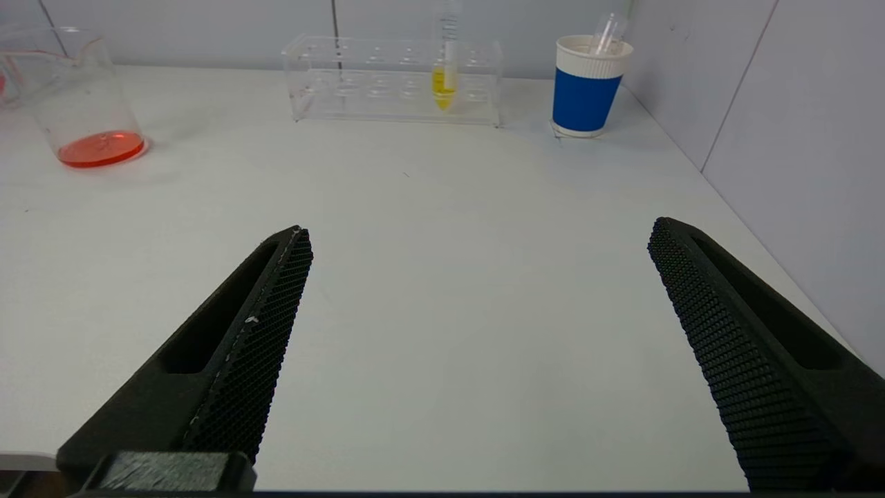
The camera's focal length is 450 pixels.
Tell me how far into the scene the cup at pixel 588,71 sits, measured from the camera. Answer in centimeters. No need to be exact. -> around 45 cm
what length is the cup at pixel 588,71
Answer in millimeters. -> around 108 mm
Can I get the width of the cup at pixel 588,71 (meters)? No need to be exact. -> around 0.06 m
